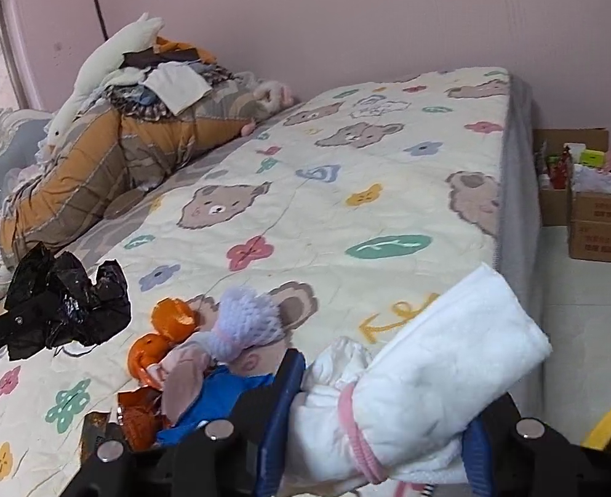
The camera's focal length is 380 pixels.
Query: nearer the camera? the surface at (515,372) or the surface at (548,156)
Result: The surface at (515,372)
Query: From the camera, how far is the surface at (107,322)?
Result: 0.241 m
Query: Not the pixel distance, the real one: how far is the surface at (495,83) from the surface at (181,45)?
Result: 1.396 m
